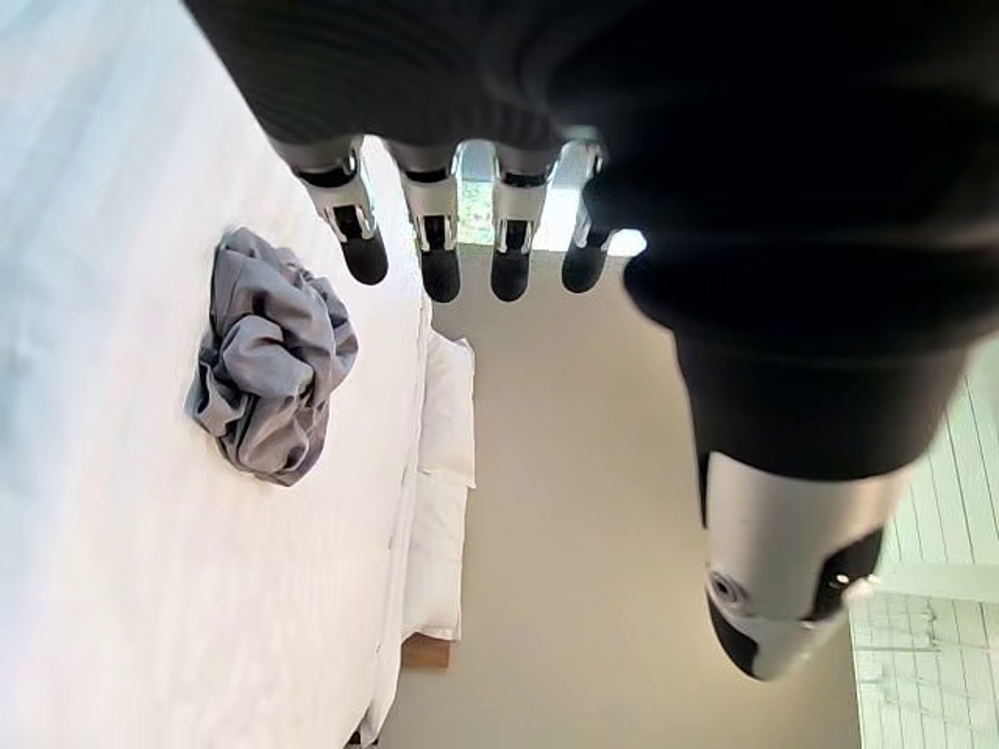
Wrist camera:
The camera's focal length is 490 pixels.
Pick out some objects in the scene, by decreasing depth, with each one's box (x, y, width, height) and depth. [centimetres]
- white pillow: [403, 473, 65, 168]; 161.3 cm
- gray crumpled cloth: [192, 228, 165, 257]; 39.7 cm

